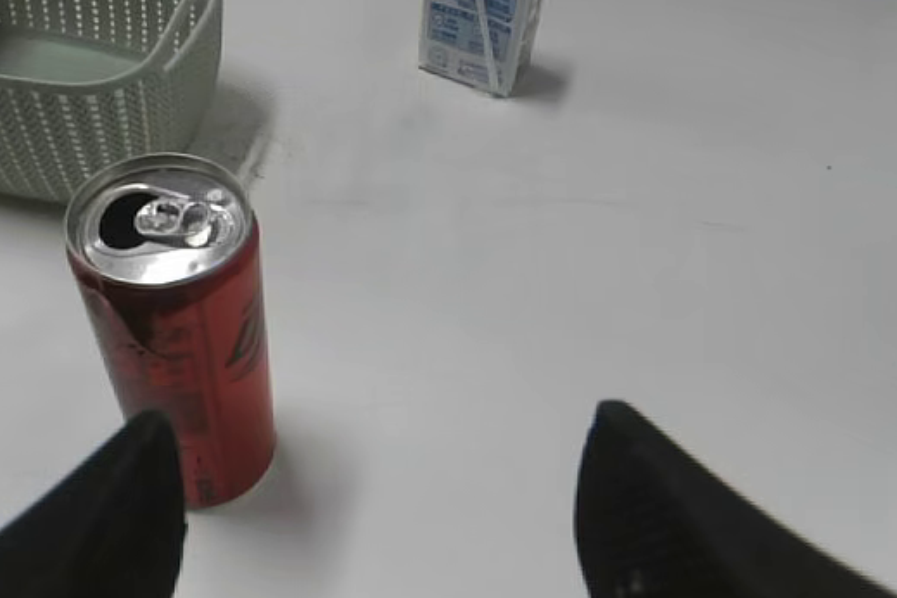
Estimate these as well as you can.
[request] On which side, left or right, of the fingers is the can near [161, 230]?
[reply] It's left for the can near [161, 230].
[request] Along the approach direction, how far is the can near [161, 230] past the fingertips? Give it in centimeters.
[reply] Around 13.2 cm to go.
